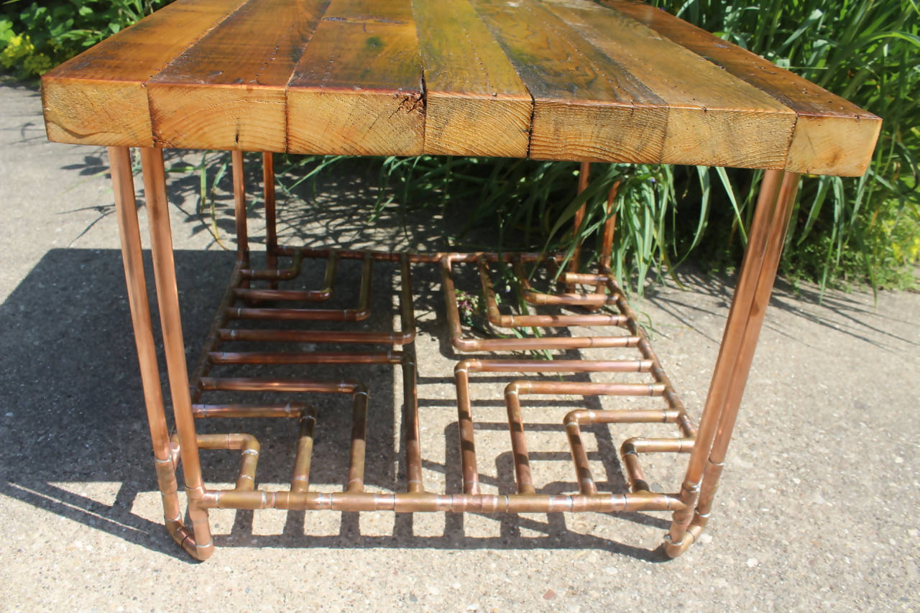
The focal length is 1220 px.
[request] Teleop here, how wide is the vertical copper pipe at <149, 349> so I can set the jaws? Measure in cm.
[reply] Approx. 1.4 cm.
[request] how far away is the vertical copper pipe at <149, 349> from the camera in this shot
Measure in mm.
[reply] Approx. 1052 mm.
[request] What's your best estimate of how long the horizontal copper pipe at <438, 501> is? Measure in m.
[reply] Approx. 0.432 m.
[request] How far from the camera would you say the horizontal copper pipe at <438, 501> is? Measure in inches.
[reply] Approx. 43.8 in.
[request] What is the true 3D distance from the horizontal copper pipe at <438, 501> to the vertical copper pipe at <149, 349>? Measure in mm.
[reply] Approx. 291 mm.
